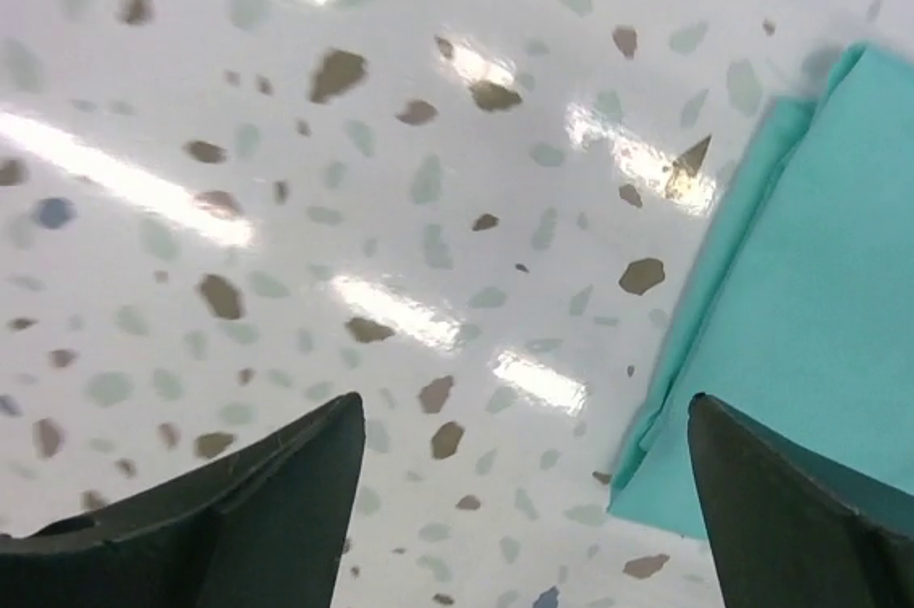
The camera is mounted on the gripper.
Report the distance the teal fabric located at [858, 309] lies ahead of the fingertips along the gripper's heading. 0.082 metres
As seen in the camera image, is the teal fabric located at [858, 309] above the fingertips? yes
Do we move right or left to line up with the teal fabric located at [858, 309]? right
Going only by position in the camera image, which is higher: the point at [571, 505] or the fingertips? the fingertips
